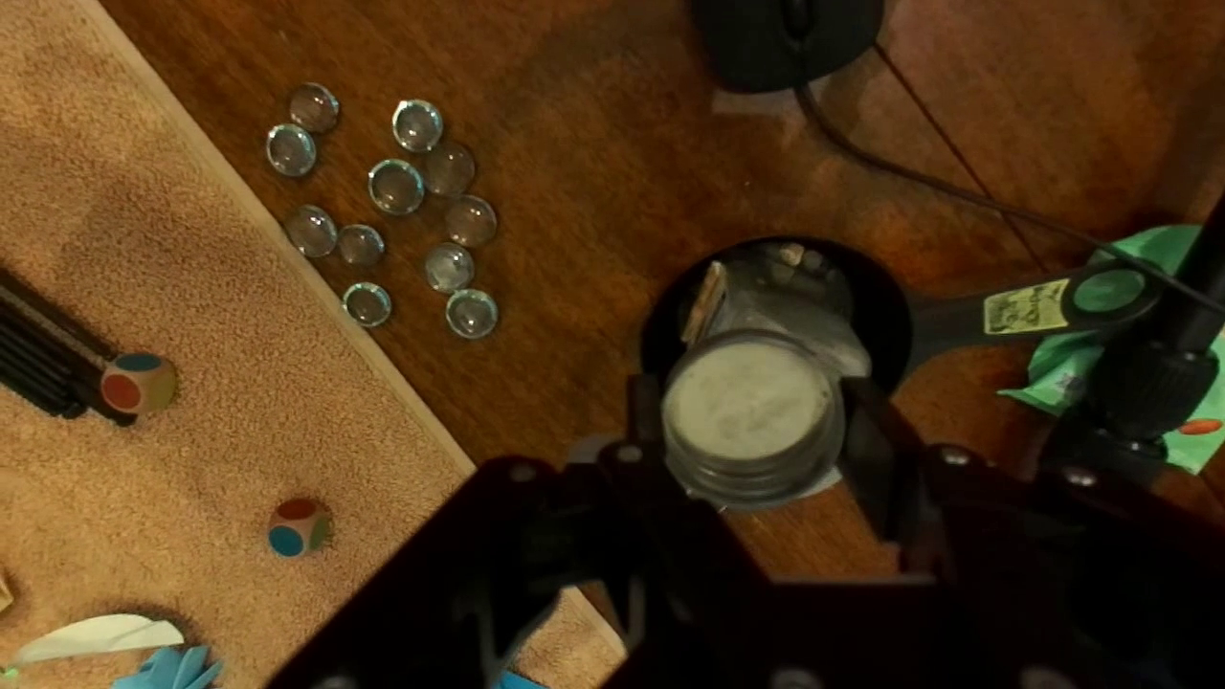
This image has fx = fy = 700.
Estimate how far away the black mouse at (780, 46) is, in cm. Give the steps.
Real size ≈ 5.5 cm
Edge pixels: (701, 46), (871, 46)
Size in pixels = 871 - 701 = 170 px
Distance = focal length × real size / size in pixels = 700 × 5.5 / 170 = 22.6 cm
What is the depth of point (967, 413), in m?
0.29
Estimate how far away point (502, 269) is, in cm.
28.1
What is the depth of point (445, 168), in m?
0.27
